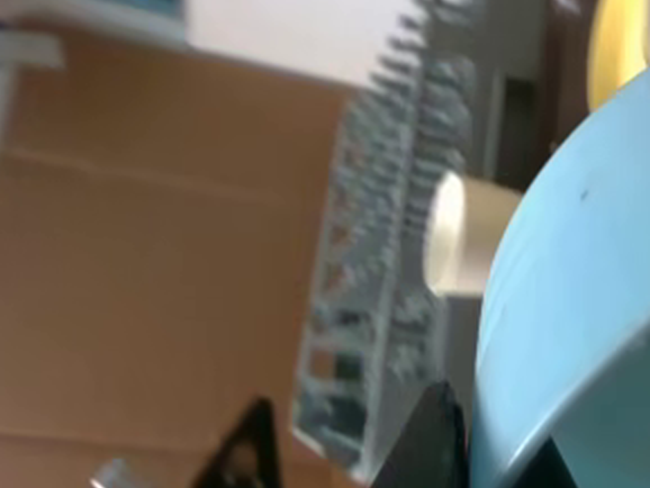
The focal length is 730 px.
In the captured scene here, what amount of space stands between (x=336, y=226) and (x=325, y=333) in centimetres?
14.7

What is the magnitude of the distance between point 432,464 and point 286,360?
3.585 ft

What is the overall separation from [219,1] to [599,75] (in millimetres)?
764

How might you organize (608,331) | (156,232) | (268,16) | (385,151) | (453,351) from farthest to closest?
(156,232), (268,16), (385,151), (453,351), (608,331)

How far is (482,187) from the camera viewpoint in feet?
1.45

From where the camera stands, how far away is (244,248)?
3.860 ft

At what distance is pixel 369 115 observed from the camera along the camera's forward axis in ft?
3.39

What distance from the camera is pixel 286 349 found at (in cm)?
115.8

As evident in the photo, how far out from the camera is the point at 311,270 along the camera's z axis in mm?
1180

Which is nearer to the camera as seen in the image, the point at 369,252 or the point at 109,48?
the point at 369,252

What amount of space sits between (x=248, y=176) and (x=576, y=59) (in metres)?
0.77

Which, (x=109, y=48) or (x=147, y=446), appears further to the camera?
(x=109, y=48)

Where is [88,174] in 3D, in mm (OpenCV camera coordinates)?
(-345, -108, 1173)

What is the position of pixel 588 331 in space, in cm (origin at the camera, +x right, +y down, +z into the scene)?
(2.5, 0.8, 6.6)

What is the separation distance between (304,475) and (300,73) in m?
0.63

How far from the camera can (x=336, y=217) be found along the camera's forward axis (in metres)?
1.02

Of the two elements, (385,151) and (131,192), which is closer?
(385,151)

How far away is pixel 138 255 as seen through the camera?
3.807 ft

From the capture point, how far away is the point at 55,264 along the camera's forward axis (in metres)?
1.15

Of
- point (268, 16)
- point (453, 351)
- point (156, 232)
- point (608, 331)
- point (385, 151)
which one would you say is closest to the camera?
point (608, 331)

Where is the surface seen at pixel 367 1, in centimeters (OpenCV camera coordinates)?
(5.7, -32.7, 96.7)

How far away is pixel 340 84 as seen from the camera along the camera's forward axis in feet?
4.06

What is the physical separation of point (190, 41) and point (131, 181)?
247 millimetres
